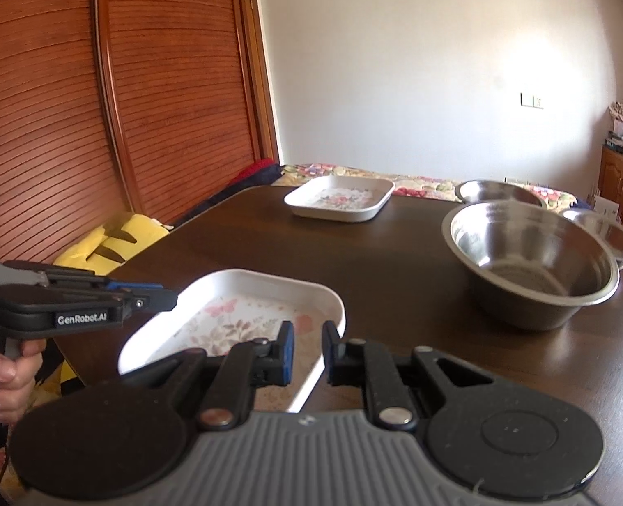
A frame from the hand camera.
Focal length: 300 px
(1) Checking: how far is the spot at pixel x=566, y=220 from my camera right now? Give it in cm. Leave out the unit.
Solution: 22
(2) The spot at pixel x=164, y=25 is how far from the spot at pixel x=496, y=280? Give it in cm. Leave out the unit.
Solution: 118
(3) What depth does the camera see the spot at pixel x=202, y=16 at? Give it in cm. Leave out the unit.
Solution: 87
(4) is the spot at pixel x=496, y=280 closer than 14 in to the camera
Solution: yep
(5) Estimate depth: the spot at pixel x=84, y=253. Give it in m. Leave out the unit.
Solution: 0.57
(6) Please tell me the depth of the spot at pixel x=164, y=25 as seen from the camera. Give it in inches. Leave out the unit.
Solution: 29
